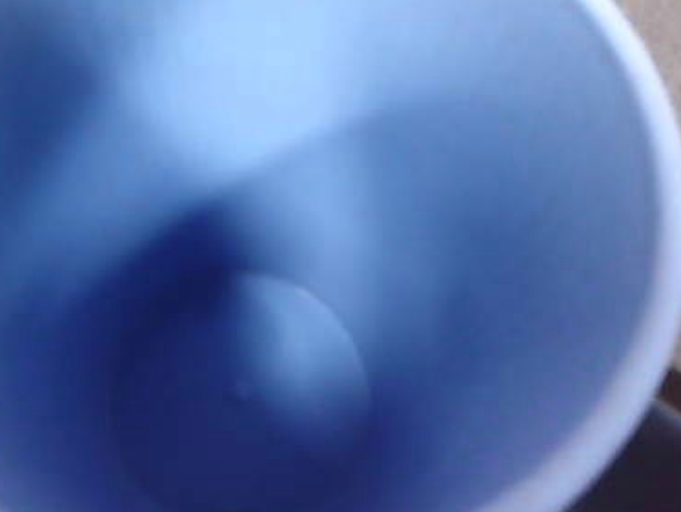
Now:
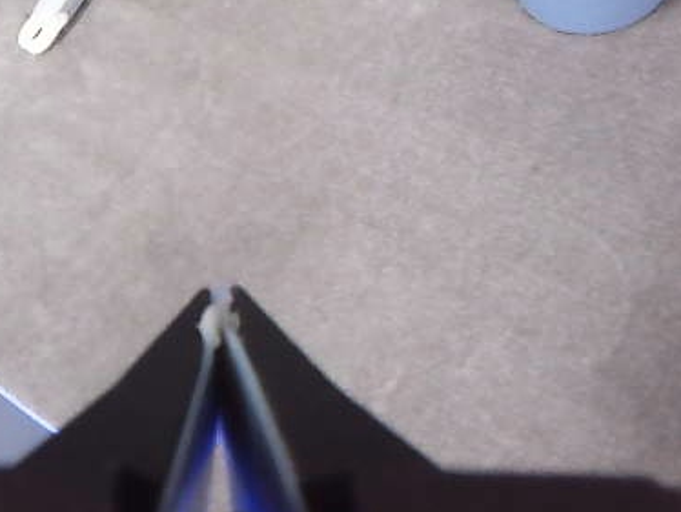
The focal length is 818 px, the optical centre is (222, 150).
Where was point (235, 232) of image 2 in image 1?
out of view
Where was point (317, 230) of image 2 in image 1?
out of view
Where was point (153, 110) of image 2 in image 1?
out of view
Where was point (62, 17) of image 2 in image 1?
out of view
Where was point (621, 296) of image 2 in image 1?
out of view
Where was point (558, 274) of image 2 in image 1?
out of view
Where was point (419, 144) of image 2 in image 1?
out of view
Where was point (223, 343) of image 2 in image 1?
on the gripper
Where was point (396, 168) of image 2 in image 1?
out of view
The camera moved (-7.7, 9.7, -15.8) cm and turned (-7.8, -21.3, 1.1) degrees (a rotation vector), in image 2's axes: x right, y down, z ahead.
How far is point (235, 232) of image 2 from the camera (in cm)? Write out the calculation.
Same point in image 1: out of view, so can't triangulate
Depth by eye ≈ 32.8 cm
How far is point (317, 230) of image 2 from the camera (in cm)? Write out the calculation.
Same point in image 1: out of view, so can't triangulate
Depth by eye ≈ 31.6 cm
